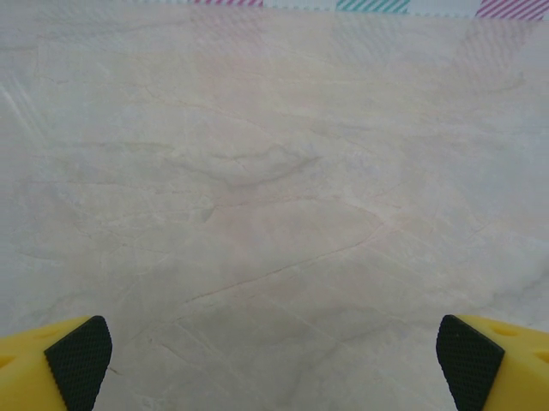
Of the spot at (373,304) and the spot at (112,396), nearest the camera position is the spot at (112,396).
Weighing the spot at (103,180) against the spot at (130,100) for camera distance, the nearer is the spot at (103,180).
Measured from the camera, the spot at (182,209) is 19.5 centimeters away.
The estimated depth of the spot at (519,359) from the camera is 6.5 centimeters.
